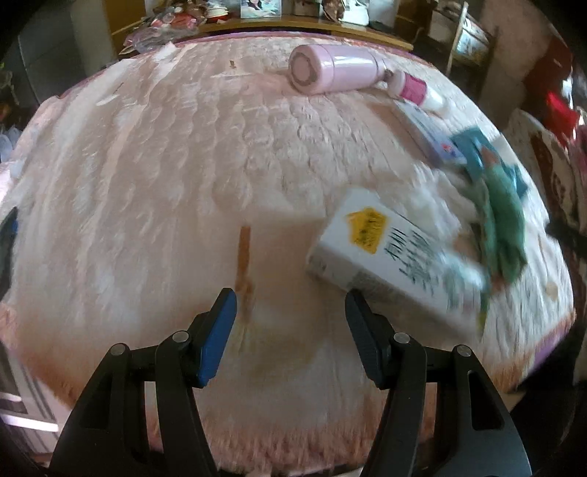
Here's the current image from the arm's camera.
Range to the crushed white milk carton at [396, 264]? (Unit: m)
0.104 m
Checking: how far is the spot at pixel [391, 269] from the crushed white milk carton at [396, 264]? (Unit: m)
0.004 m
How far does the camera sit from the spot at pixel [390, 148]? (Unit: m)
0.204 m
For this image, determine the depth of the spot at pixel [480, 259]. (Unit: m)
0.149 m
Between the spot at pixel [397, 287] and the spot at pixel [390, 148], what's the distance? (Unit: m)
0.164 m
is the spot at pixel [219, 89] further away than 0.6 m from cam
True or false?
false
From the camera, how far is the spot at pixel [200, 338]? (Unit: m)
0.075 m
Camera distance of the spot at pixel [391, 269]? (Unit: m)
0.104 m
